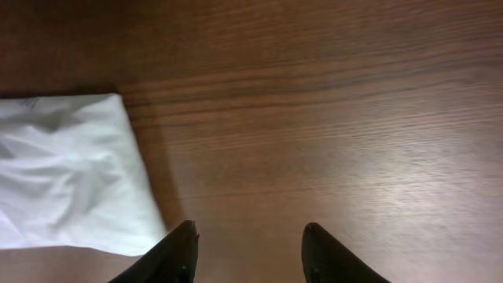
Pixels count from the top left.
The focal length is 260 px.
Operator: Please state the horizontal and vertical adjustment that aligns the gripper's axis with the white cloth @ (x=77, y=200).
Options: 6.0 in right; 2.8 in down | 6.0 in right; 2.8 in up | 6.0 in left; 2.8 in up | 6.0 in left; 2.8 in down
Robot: 6.0 in left; 2.8 in down
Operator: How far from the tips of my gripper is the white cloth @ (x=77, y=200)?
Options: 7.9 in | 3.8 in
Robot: 7.9 in
